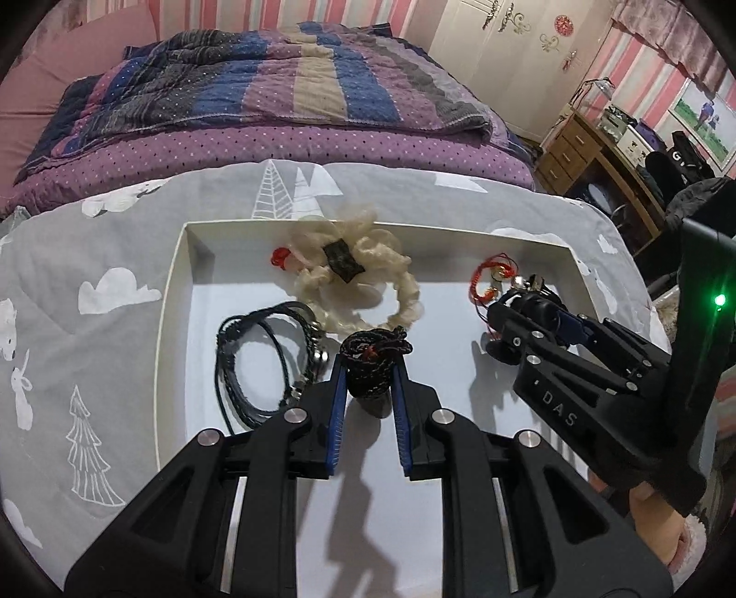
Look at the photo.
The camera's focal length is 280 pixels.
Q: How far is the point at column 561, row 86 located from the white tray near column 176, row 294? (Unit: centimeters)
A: The segment joining the point at column 561, row 86 and the white tray near column 176, row 294 has a length of 310 centimeters.
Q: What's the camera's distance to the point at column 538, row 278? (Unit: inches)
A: The camera sees the point at column 538, row 278 at a depth of 9 inches.
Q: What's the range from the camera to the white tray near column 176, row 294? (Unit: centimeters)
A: The estimated depth of the white tray near column 176, row 294 from the camera is 13 centimeters.
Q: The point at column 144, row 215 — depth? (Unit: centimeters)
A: The depth of the point at column 144, row 215 is 17 centimeters.
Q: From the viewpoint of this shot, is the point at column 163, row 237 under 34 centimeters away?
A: Yes
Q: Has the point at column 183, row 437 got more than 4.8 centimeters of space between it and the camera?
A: Yes
